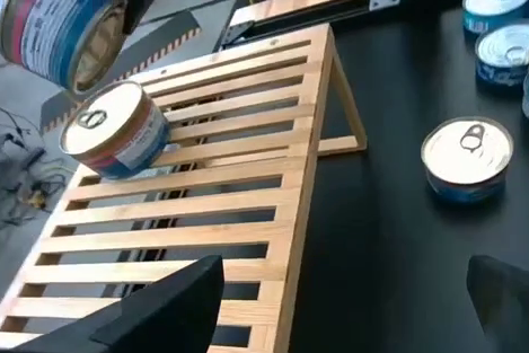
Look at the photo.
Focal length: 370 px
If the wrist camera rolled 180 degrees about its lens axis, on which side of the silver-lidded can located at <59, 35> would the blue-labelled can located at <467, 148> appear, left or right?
left

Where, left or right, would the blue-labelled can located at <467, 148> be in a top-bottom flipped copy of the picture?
right

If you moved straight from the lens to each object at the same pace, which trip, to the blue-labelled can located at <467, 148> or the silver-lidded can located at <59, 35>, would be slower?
the blue-labelled can

